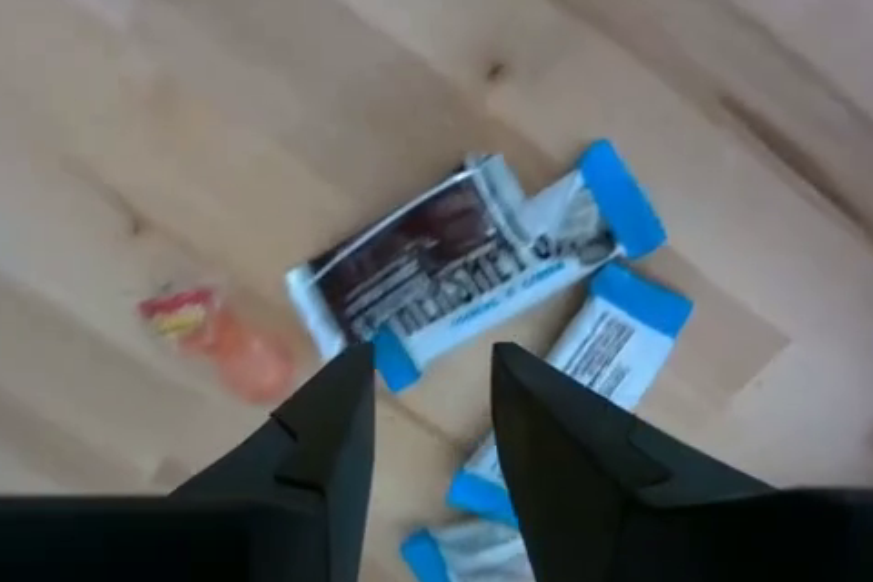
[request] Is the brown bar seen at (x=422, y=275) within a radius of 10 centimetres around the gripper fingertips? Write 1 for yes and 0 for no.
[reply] 1
